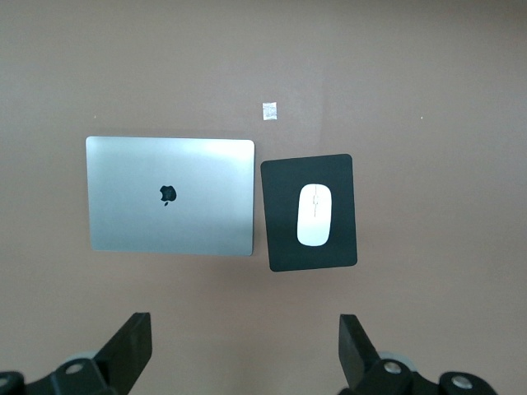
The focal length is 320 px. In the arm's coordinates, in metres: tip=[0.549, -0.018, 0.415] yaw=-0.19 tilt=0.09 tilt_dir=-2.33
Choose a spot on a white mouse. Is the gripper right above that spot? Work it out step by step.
White mouse: at (314, 224)
Where the gripper would land: (271, 198)
Gap right in the picture: about 0.078 m
Gap up in the picture: about -0.049 m
Picture right, in the arm's axes = (cos(yaw), sin(yaw)) = (cos(-0.19), sin(-0.19)) = (0.982, -0.189)
Picture up, in the arm's axes = (-sin(yaw), cos(yaw)) = (0.189, 0.982)
Move = gap right * picture right + gap up * picture up = 0.078 * (0.982, -0.189) + (-0.049) * (0.189, 0.982) = (0.067, -0.063) m
Goal = tip + move = (0.549, -0.018) + (0.067, -0.063) = (0.616, -0.081) m
Distance to move = sqrt(0.067^2 + (-0.063)^2) = 0.092 m
Lined up (within 0.02 m)? 0.092 >= 0.02, so no
